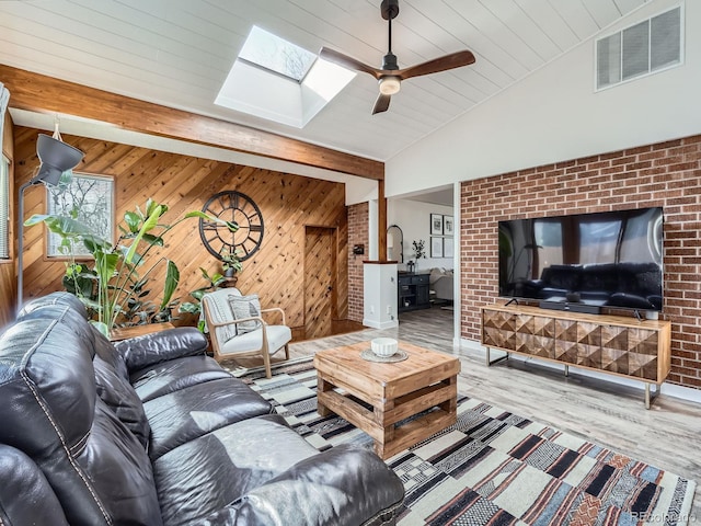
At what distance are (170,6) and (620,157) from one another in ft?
13.4

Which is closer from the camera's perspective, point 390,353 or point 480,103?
point 390,353

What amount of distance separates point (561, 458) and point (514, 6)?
3.51m

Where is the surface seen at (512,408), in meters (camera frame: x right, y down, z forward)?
(1.32, 1.19, 2.66)

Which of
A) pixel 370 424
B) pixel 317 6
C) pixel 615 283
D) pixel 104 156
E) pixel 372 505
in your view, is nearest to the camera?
pixel 372 505

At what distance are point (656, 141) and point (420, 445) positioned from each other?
332cm

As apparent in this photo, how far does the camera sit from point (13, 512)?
543mm

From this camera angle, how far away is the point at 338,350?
2.58 meters

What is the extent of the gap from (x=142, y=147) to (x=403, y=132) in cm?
355

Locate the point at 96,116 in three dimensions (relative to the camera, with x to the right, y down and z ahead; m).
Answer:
(-2.33, -1.34, 2.98)

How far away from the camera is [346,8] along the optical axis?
2.61 metres

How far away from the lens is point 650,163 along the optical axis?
2.99 metres

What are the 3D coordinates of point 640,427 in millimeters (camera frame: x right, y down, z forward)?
(2098, 1194, 2355)

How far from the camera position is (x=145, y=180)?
4.35m

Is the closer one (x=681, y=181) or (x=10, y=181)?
(x=681, y=181)

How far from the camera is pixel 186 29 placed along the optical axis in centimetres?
256

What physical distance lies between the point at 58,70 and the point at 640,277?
5319 mm

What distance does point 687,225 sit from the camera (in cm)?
281

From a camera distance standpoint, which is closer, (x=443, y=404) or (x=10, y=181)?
(x=443, y=404)

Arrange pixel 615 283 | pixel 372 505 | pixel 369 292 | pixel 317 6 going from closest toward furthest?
pixel 372 505, pixel 317 6, pixel 615 283, pixel 369 292

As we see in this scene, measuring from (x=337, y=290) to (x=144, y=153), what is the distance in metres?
3.92

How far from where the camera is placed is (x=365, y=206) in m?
6.23

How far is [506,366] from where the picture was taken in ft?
12.0
